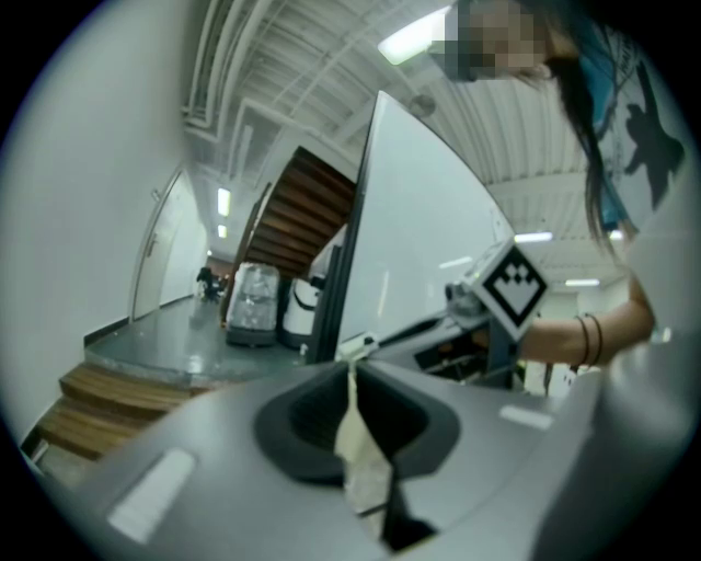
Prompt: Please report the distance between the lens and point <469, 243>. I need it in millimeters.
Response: Roughly 460mm.

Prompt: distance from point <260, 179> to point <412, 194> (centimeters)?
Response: Around 278.1cm, point to point.

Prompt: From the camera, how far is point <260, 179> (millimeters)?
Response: That's 2158mm.

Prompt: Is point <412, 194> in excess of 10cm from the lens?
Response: Yes

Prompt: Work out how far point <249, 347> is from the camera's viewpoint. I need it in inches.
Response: It's 72.3in away.

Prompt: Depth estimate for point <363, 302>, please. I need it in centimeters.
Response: The depth is 27.4cm.

